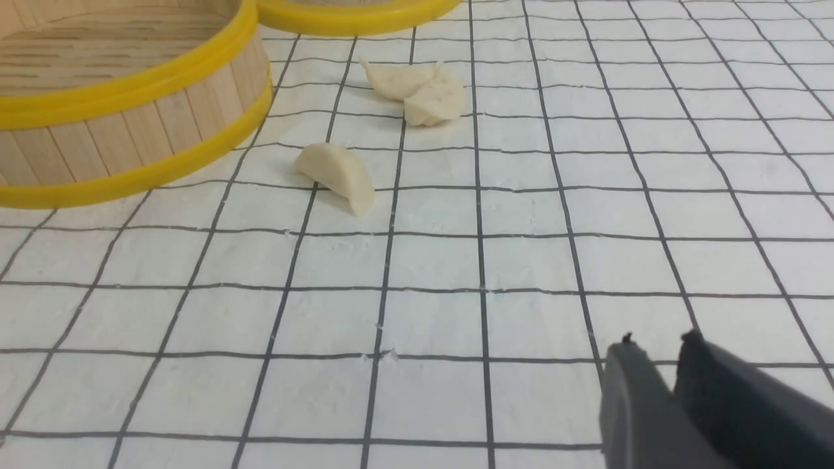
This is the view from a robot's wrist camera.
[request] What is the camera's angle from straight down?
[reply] 48 degrees
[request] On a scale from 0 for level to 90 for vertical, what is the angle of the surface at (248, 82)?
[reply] 89 degrees
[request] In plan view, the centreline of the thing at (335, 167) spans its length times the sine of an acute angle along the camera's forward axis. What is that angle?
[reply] 42 degrees
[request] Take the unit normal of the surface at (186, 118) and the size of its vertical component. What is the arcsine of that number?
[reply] 3 degrees
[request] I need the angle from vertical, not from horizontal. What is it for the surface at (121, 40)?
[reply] 89 degrees
